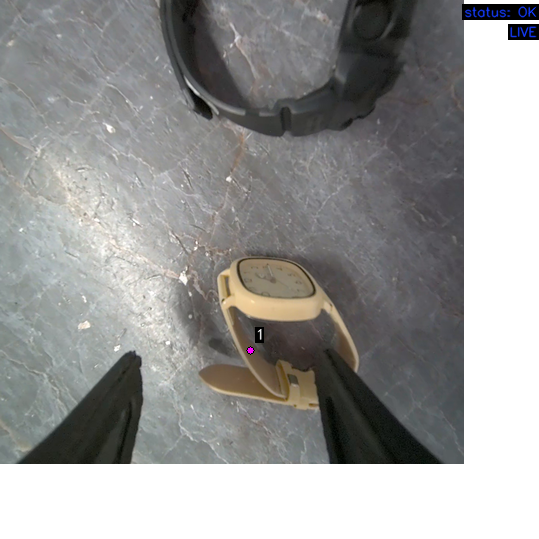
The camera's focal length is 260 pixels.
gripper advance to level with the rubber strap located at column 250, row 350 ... 0.012 metres.
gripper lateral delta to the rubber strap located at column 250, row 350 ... 0.009 metres right.
